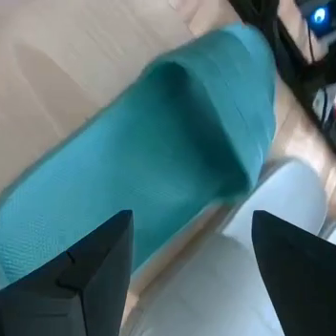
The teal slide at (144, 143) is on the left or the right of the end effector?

left

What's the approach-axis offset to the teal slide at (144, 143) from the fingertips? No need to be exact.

9cm

